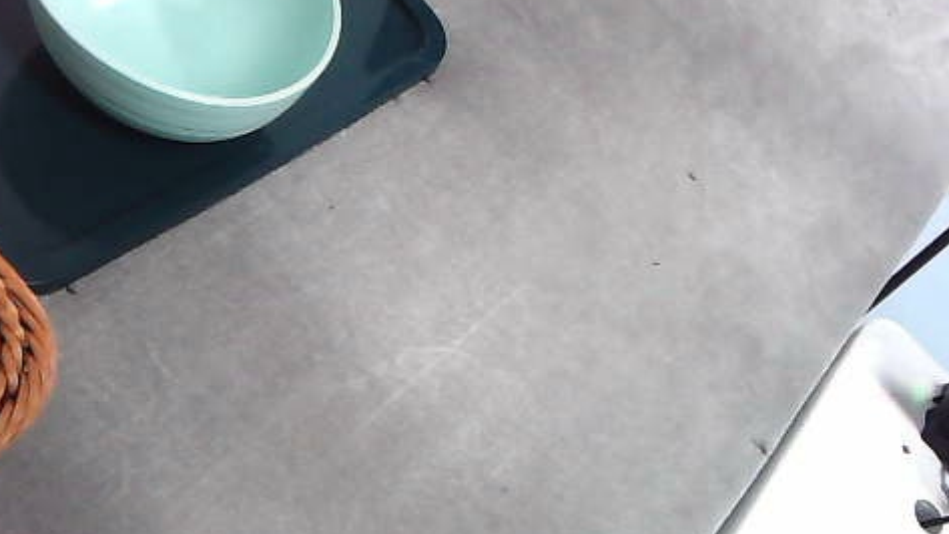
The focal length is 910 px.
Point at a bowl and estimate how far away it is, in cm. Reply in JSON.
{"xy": [193, 15], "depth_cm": 39.9}
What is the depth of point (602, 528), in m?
0.40
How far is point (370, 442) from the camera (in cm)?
36.4
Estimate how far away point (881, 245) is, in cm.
56.5
